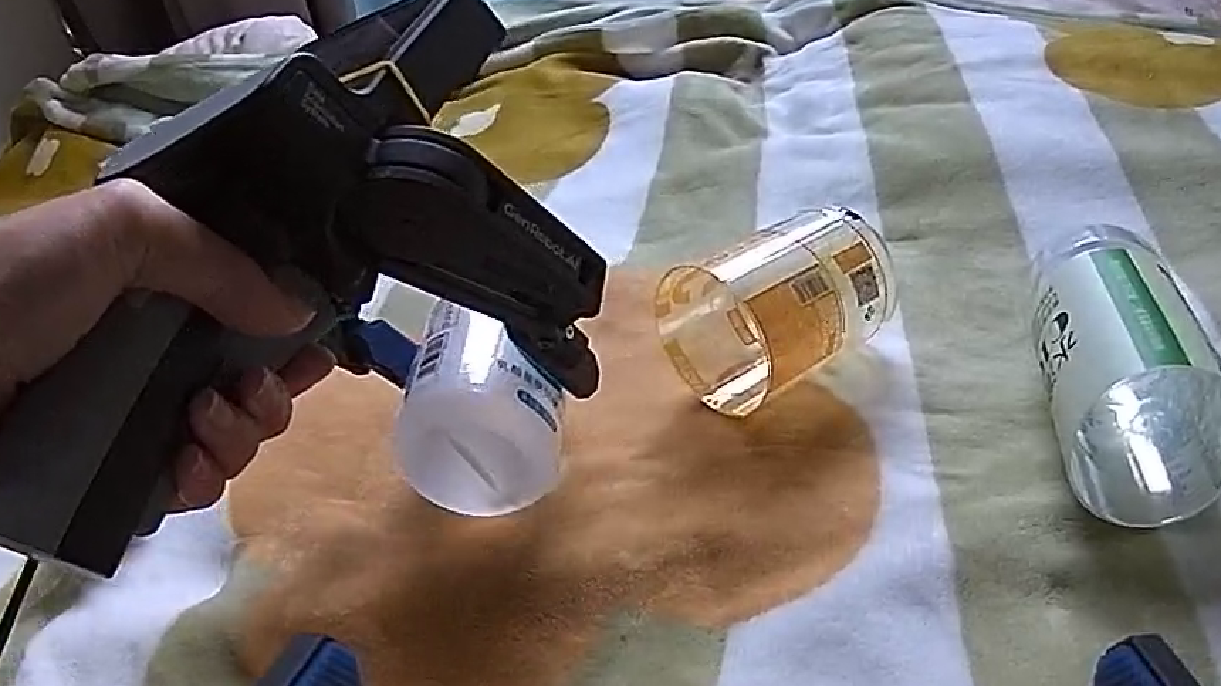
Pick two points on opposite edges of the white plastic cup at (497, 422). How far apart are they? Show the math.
Actual size ≈ 5.6 cm
Edge pixels: (407, 393), (559, 443)
Apparent size = sqrt((559 - 407)^2 + (443 - 393)^2) = 160 px
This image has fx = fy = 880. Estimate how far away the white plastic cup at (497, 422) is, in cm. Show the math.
Depth = focal length * actual size / apparent size = 880 * 5.6 / 160 = 30.8 cm
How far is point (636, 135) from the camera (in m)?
0.599
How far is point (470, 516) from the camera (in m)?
0.321
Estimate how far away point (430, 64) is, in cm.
23.3
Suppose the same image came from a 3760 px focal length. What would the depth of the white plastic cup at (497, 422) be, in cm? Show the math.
Depth = focal length * actual size / apparent size = 3760 * 5.6 / 160 = 131.6 cm
